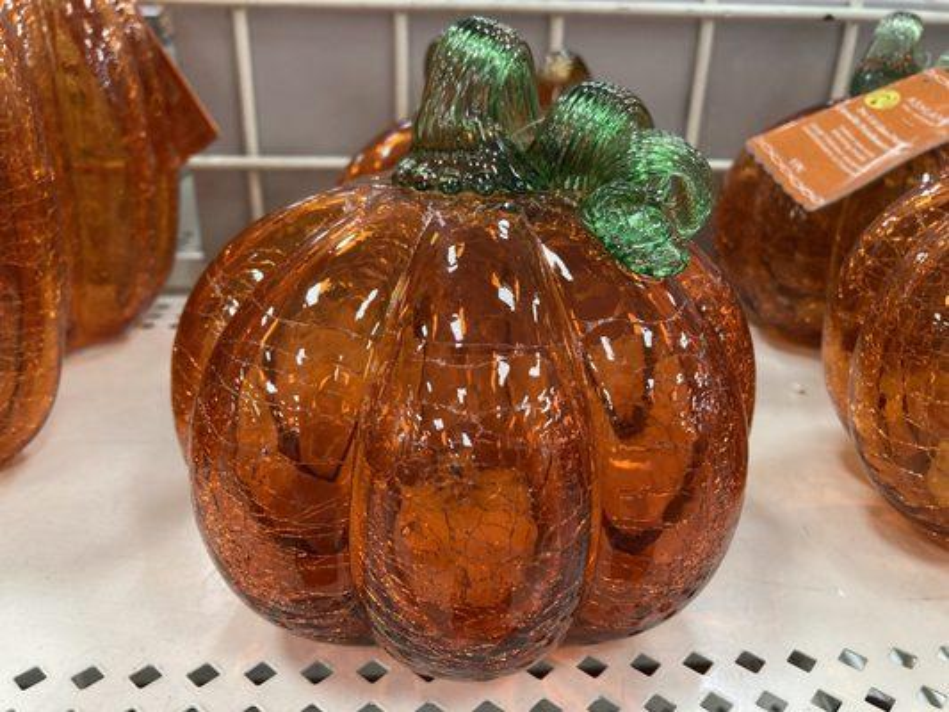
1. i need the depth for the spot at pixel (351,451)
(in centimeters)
About 44.2 cm
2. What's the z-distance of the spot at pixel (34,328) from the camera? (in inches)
About 21.8 in
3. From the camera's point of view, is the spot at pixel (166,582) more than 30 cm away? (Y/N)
Y
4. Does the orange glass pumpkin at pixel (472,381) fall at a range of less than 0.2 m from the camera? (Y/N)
N
